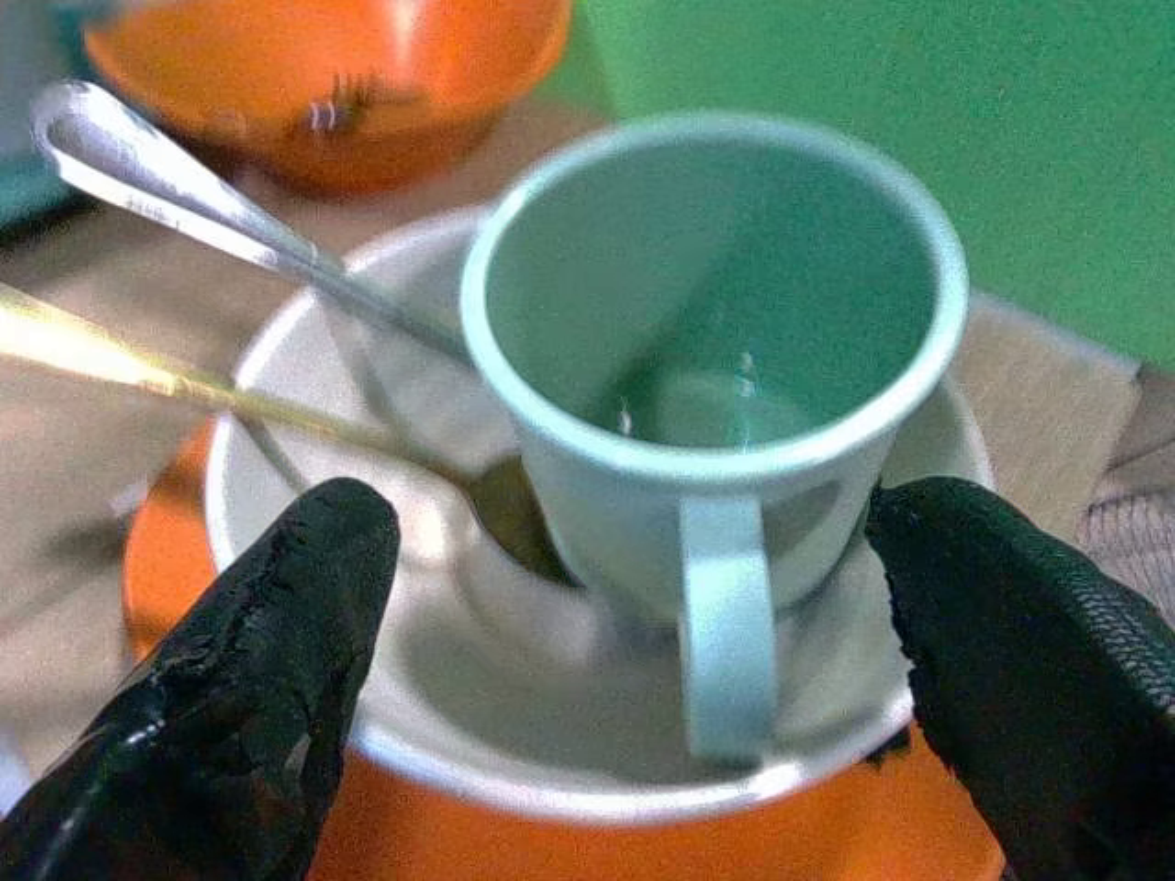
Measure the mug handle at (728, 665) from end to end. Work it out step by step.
Physical size ≈ 3.8 cm
Edge pixels: (719, 498), (734, 760)
Apparent size = √((734 − 719)² + (760 − 498)²) = 262 px
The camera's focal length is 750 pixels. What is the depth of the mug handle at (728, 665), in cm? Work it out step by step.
Depth = focal length × physical size ÷ apparent size = 750 × 3.8 ÷ 262 = 10.9 cm
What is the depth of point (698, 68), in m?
0.296
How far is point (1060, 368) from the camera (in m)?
0.266
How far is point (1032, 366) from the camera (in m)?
0.266
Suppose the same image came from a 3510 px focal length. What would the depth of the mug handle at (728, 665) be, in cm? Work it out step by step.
Depth = focal length × physical size ÷ apparent size = 3510 × 3.8 ÷ 262 = 50.9 cm
